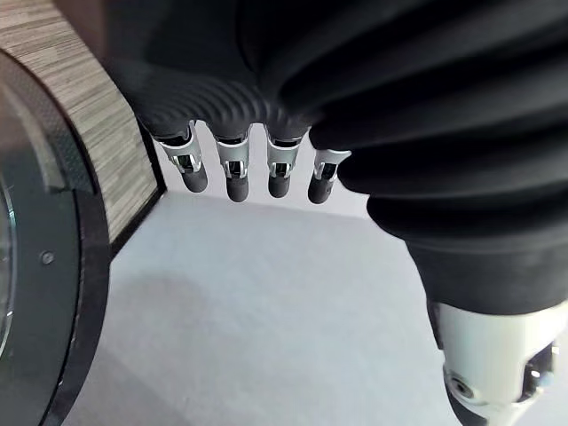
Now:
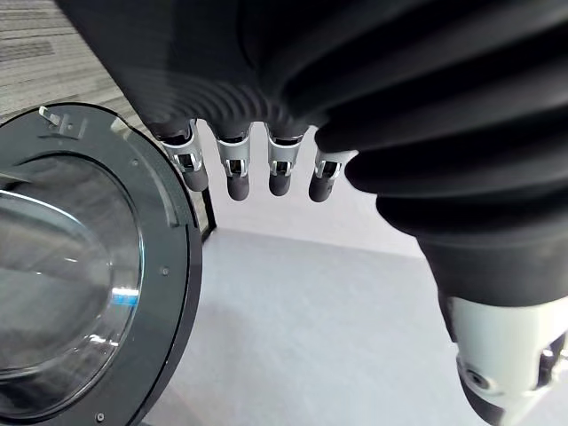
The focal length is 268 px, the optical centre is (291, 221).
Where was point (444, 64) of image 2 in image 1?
on the gripper
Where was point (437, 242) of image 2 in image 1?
on the gripper
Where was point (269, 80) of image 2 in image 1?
on the gripper
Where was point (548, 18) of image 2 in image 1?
on the gripper
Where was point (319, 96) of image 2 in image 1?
on the gripper
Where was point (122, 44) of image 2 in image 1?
on the gripper
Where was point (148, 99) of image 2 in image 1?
on the gripper
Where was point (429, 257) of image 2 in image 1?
on the gripper
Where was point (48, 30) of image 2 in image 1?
out of view
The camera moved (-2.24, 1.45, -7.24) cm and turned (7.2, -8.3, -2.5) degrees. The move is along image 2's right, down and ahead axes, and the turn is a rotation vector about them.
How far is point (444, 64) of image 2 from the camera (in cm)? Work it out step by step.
Match in image 1: it moves with the camera, so can't triangulate
Depth ~ 4.7 cm
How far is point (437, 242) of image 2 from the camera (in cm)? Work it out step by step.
Match in image 1: it moves with the camera, so can't triangulate
Depth ~ 6.5 cm
